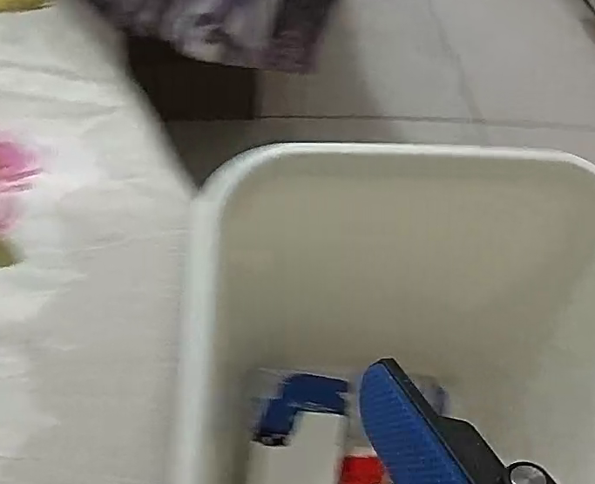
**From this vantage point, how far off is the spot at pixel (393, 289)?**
The z-distance from the camera to the spot at pixel (393, 289) is 12.5 inches.

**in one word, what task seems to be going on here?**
sorting

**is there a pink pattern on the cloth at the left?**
yes, there's a pink floral-looking pattern on it.

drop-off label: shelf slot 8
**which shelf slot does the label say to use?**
slot 8

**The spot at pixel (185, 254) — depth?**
The spot at pixel (185, 254) lies at roughly 8.3 inches from the camera.

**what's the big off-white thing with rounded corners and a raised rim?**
it's an open plastic bin.

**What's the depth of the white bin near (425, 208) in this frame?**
Judging by eye, the white bin near (425, 208) is 10.4 inches from the camera.

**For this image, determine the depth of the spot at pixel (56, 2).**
The camera sees the spot at pixel (56, 2) at a depth of 12.9 inches.

